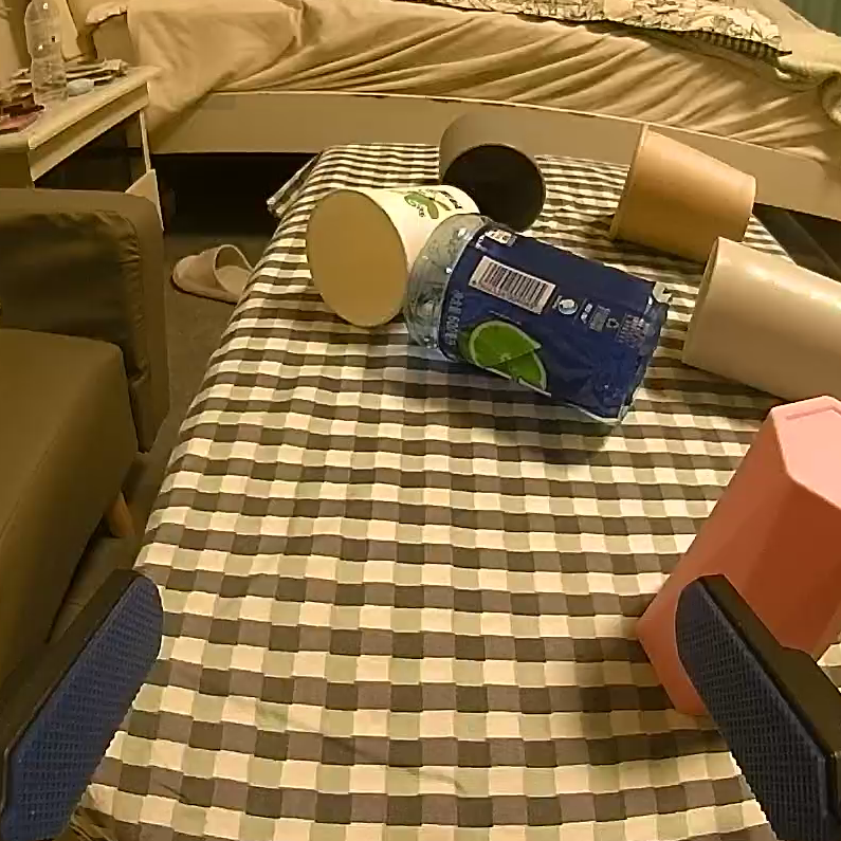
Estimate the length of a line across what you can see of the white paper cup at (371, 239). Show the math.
Real size ≈ 7.7 cm
Endpoints: (324, 302), (413, 186)
Size in the image = √((413 - 324)² + (302 - 186)²) = 146 px
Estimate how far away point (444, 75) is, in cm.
120.3
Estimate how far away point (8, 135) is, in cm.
77.2
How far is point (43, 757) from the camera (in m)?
0.064
